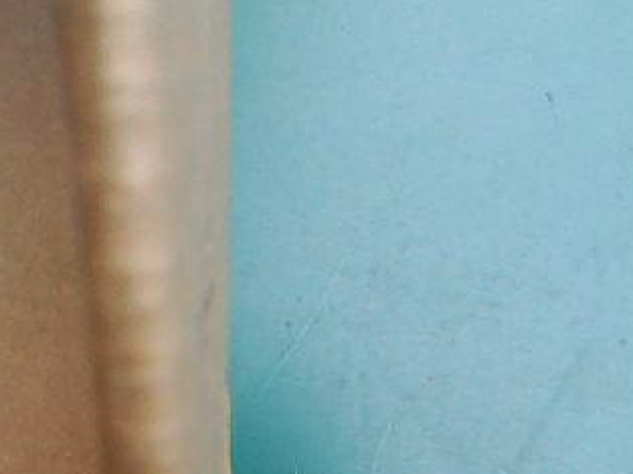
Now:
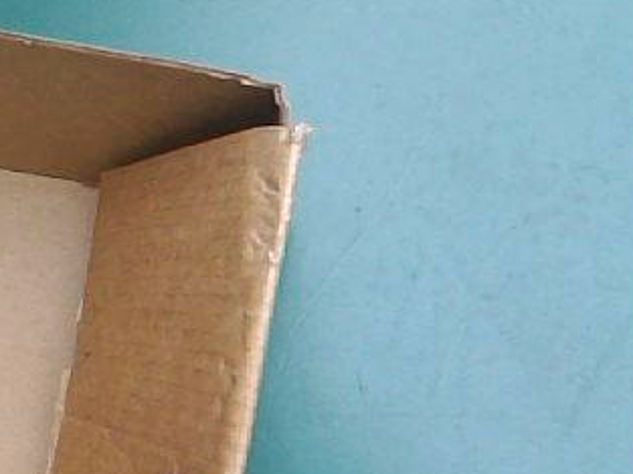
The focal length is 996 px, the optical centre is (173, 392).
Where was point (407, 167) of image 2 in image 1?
[332, 284]
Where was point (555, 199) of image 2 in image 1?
[468, 306]
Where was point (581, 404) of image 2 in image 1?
out of view
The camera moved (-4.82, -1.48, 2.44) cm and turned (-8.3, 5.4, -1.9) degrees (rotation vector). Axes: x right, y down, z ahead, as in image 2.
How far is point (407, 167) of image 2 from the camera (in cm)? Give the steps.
In image 1: (332, 284)
Lens distortion: small
Without the rotation = (332, 284) rotated by (8.3, -5.4, 1.9) degrees = (246, 140)
Shift in x = 246 − 407 = -161 px
Pixels from centre = 246 − 173 = 73 px
Depth = (focal length × move right − pixels from centre × move ahead) / shift = (996 × (-4.82) − 73 × 2.44) / (-161) = (-4800.72 − 178.12) / (-161) = -4978.84 / (-161) = 30.9 cm
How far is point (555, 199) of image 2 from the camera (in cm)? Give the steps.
In image 1: (468, 306)
Lens distortion: small
Without the rotation = (468, 306) rotated by (8.3, -5.4, 1.9) degrees = (379, 170)
Shift in x = 379 − 555 = -176 px
Pixels from centre = 379 − 173 = 206 px
Depth = (focal length × move right − pixels from centre × move ahead) / shift = (996 × (-4.82) − 206 × 2.44) / (-176) = (-4800.72 − 502.64) / (-176) = -5303.36 / (-176) = 30.1 cm
